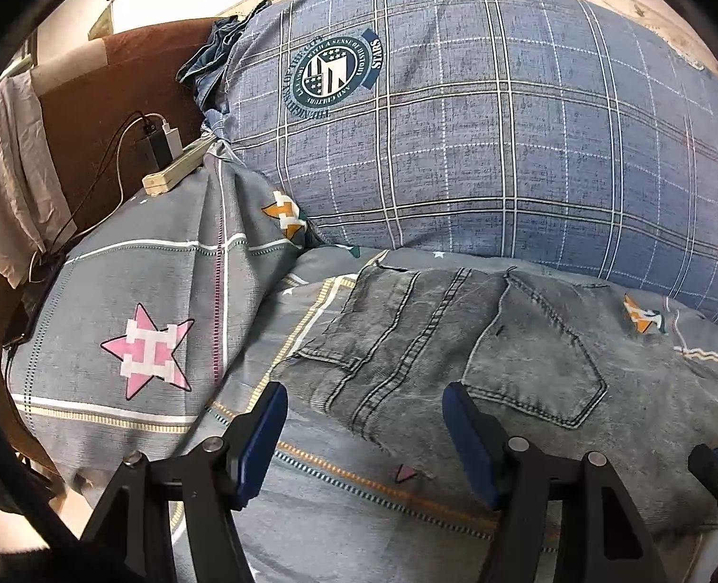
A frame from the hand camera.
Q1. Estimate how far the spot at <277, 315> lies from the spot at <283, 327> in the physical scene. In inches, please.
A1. 0.9 inches.

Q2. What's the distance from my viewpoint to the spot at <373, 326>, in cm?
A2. 24.2 centimeters.

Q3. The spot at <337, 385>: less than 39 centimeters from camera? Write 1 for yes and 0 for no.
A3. 1

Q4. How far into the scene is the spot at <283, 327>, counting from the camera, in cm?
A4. 31.9 centimeters.

